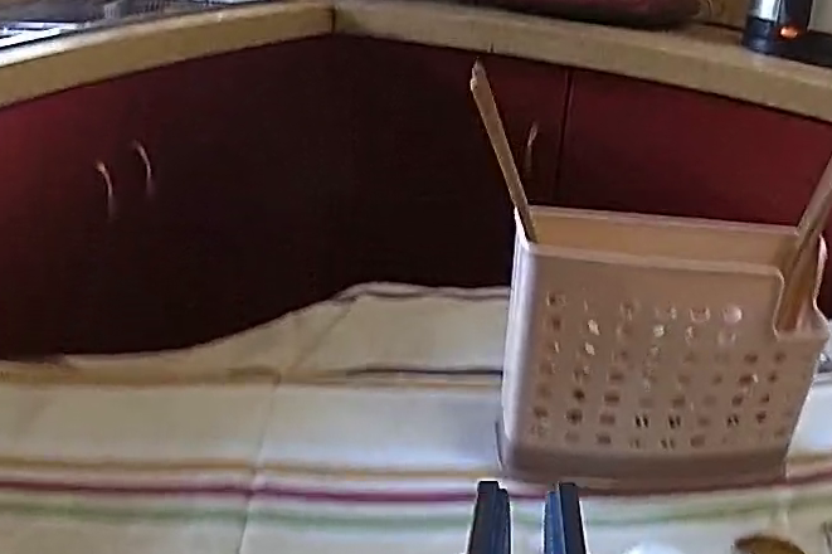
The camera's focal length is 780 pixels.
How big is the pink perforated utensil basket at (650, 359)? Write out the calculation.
True size ~ 15.8 cm
Opposite edges: (655, 486), (676, 219)
Size in the image = sqrt((676 - 655)**2 + (486 - 219)**2) = 268 px
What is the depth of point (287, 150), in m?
0.997
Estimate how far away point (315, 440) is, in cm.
45.8
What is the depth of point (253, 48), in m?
0.868
